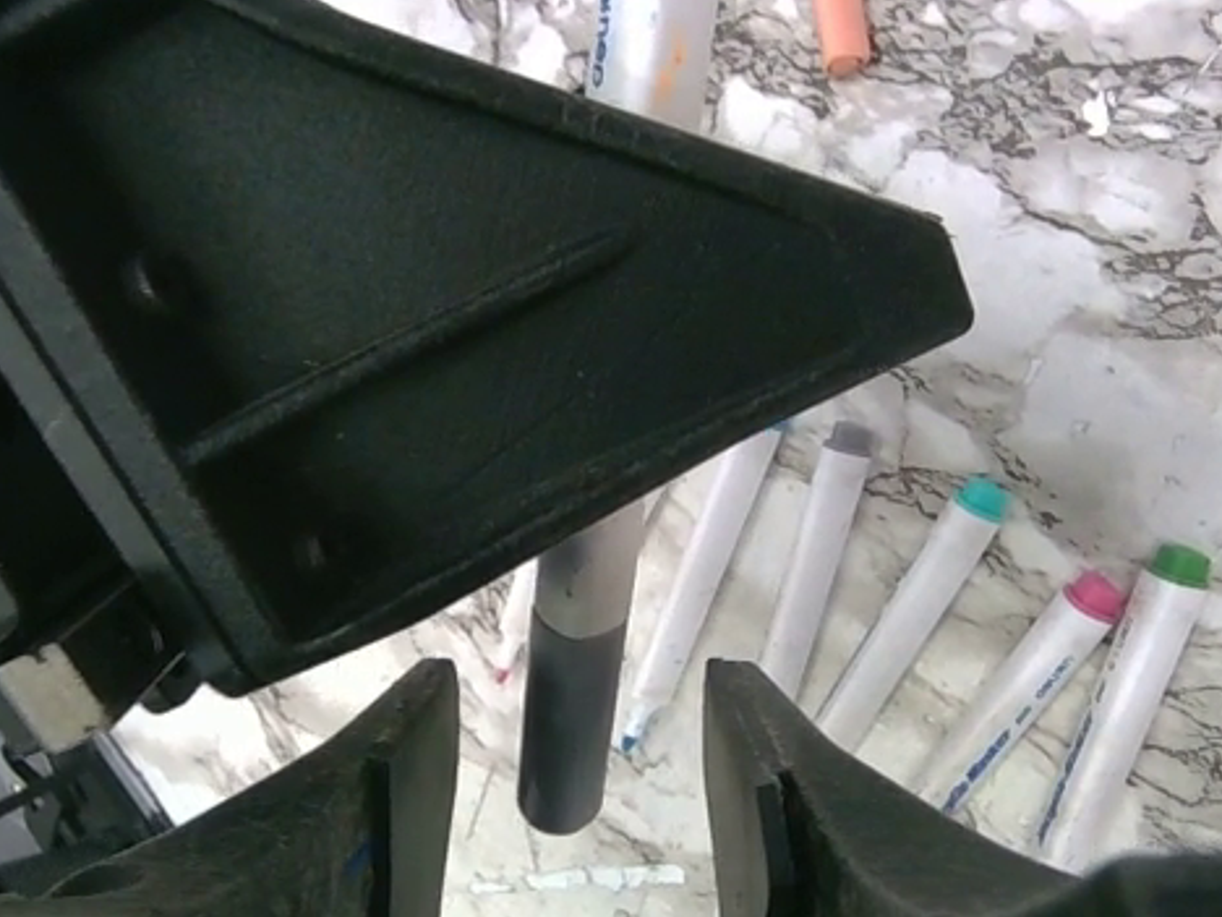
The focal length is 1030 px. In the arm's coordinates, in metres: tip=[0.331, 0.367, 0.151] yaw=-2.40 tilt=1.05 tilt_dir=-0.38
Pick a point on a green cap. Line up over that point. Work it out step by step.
Green cap: pixel (1178, 568)
Where the gripper would land: (581, 676)
Error right in the image ≈ 0.060 m
Error up in the image ≈ 0.014 m
Image right, in the arm's axes = (cos(yaw), sin(yaw)) = (cos(-2.40), sin(-2.40)) = (-0.737, -0.675)
Image up, in the arm's axes = (-sin(yaw), cos(yaw)) = (0.675, -0.737)
Move = error right × image right + error up × image up = 0.060 × (-0.737, -0.675) + 0.014 × (0.675, -0.737) = (-0.035, -0.051) m
Goal = tip + move = (0.331, 0.367) + (-0.035, -0.051) = (0.296, 0.316) m
Length of the move = √((-0.035)² + (-0.051)²) = 0.062 m
Lined up to begin with (within 0.02 m)? 0.062 ≥ 0.02, so no
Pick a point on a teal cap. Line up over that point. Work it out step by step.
Teal cap: pixel (977, 497)
Where the gripper would land: (581, 676)
Error right in the image ≈ 0.018 m
Error up in the image ≈ 0.031 m
Image right, in the arm's axes = (cos(yaw), sin(yaw)) = (cos(-2.40), sin(-2.40)) = (-0.737, -0.675)
Image up, in the arm's axes = (-sin(yaw), cos(yaw)) = (0.675, -0.737)
Move = error right × image right + error up × image up = 0.018 × (-0.737, -0.675) + 0.031 × (0.675, -0.737) = (0.008, -0.035) m
Goal = tip + move = (0.331, 0.367) + (0.008, -0.035) = (0.339, 0.332) m
Length of the move = √(0.008² + (-0.035)²) = 0.036 m
Lined up to begin with (within 0.02 m)? 0.036 ≥ 0.02, so no
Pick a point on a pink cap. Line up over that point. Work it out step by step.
Pink cap: pixel (1095, 602)
Where the gripper would land: (581, 676)
Error right in the image ≈ 0.044 m
Error up in the image ≈ 0.007 m
Image right, in the arm's axes = (cos(yaw), sin(yaw)) = (cos(-2.40), sin(-2.40)) = (-0.737, -0.675)
Image up, in the arm's axes = (-sin(yaw), cos(yaw)) = (0.675, -0.737)
Move = error right × image right + error up × image up = 0.044 × (-0.737, -0.675) + 0.007 × (0.675, -0.737) = (-0.028, -0.035) m
Goal = tip + move = (0.331, 0.367) + (-0.028, -0.035) = (0.303, 0.332) m
Length of the move = √((-0.028)² + (-0.035)²) = 0.045 m
Lined up to begin with (within 0.02 m)? 0.045 ≥ 0.02, so no
